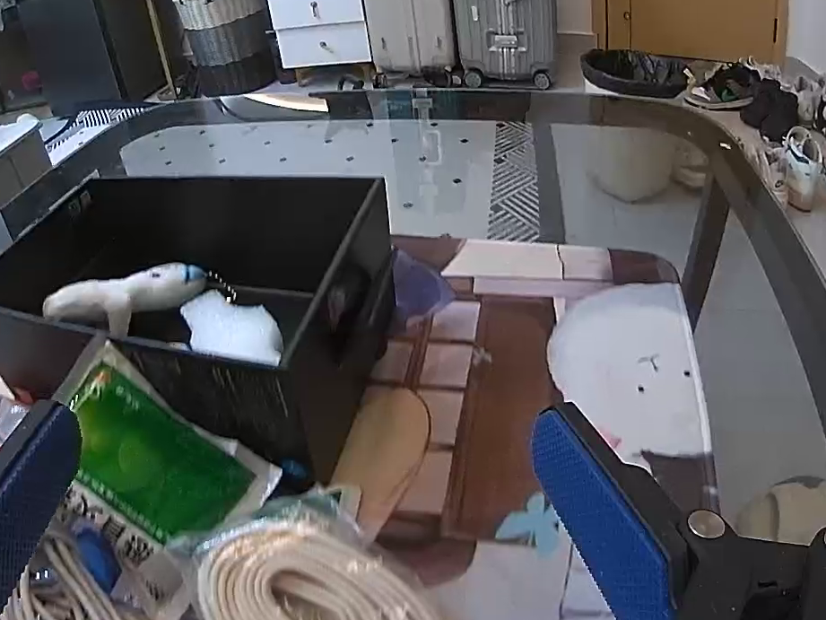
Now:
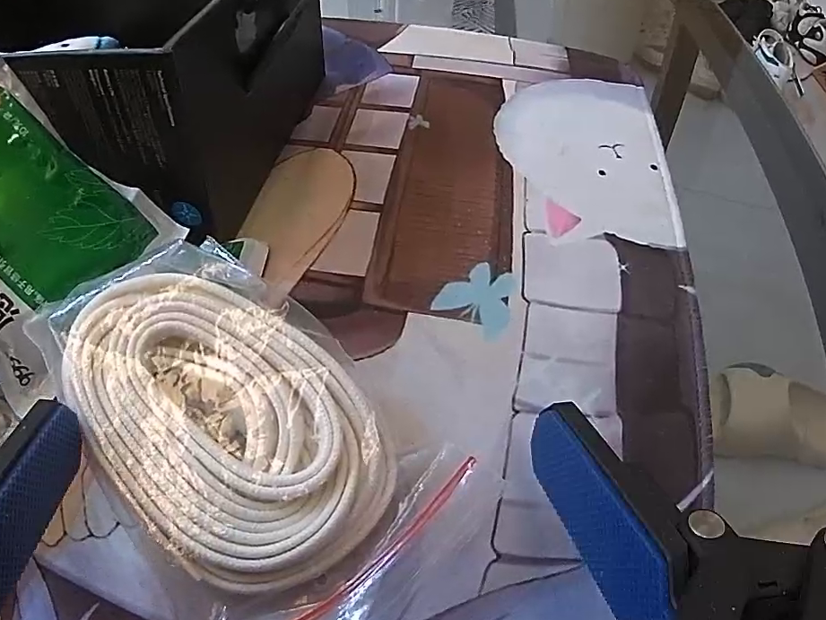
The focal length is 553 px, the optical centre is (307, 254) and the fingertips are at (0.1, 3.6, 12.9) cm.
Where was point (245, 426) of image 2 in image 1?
out of view
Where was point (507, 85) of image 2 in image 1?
[557, 304]
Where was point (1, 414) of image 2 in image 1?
out of view
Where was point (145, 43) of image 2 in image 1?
[238, 288]
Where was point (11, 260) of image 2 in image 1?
[141, 510]
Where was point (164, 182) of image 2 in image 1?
[273, 447]
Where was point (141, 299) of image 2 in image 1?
[262, 545]
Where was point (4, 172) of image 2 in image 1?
[123, 439]
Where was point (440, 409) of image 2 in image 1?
out of view
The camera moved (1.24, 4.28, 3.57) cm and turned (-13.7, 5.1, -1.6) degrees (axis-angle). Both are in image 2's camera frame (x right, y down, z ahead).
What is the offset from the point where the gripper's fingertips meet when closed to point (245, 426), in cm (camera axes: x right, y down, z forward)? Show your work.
Same point in image 1: out of view, so can't triangulate
Estimated depth: about 11.1 cm
Right of the camera: about -1.3 cm
Down from the camera: about 3.6 cm
From the fingertips = (right, down, depth) - fingertips = (-1.3, 3.6, 11.1) - (0.1, 3.6, 12.9) = (-1.4, 0.0, -1.8) cm
If I closed now, would that point be between the fingertips? yes
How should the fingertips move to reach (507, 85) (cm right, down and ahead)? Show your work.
Same point in image 1: (557, 304)
Lens distortion: too large to triangulate
Estimated depth: about 23.5 cm
Right of the camera: about 9.2 cm
Down from the camera: about -7.8 cm
From the fingertips = (right, down, depth) - fingertips = (9.2, -7.8, 23.5) - (0.1, 3.6, 12.9) = (9.1, -11.4, 10.6) cm
If I closed now, would that point be between the fingertips? no
